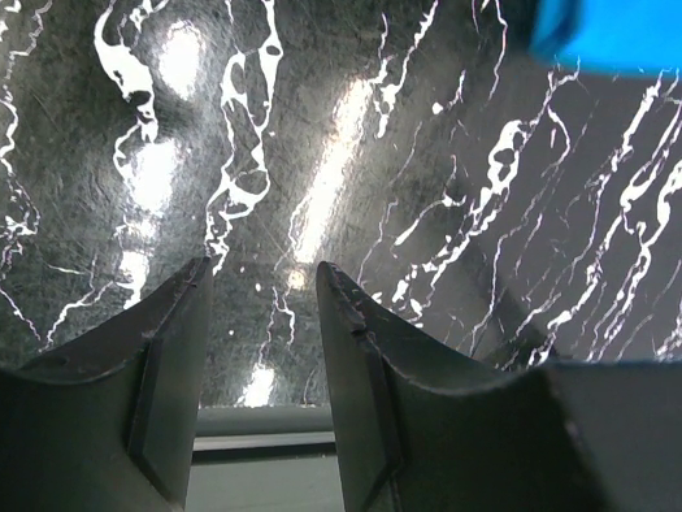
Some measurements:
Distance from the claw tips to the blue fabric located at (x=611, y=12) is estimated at 0.238 m.
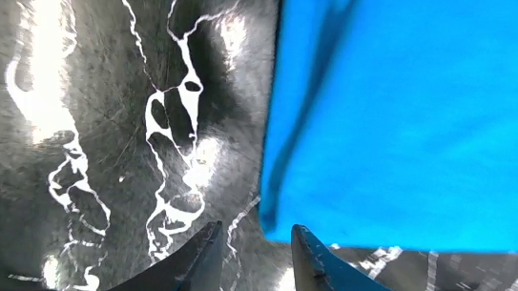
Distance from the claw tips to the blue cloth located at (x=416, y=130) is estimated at 0.094 m.
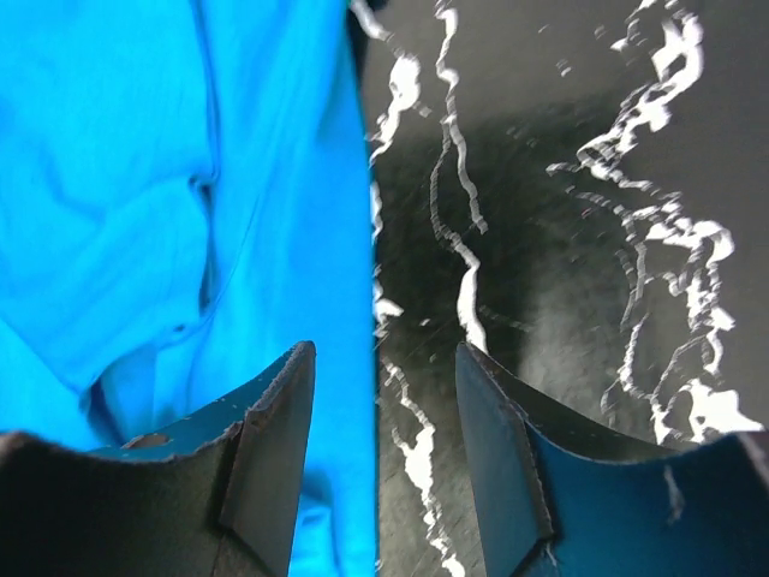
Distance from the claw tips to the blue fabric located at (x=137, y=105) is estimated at 0.155 m.
